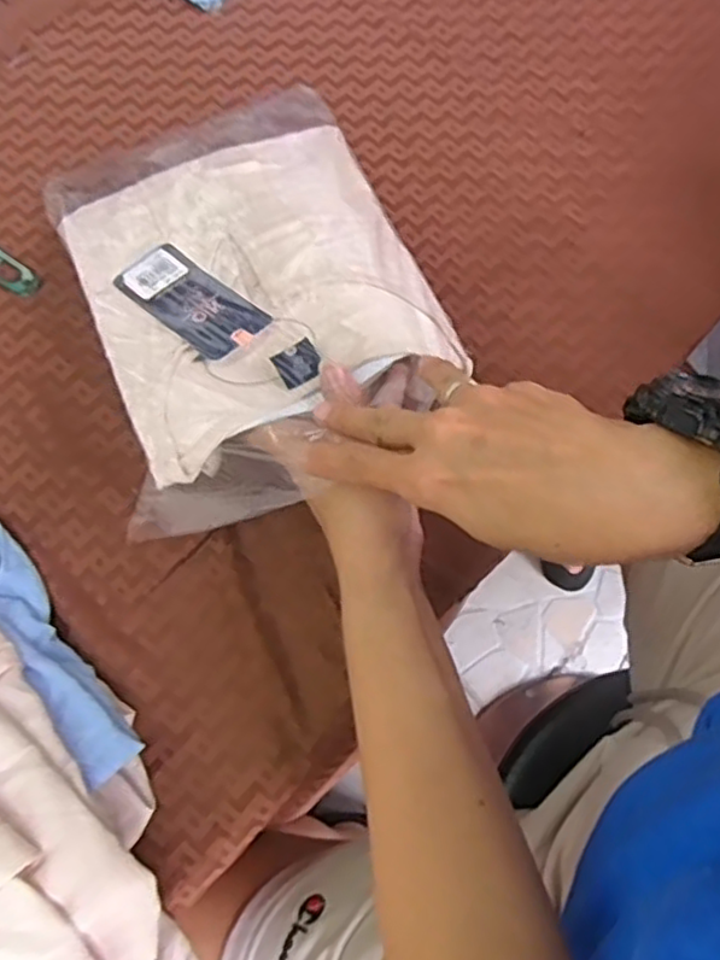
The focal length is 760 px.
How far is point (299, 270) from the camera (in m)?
0.48
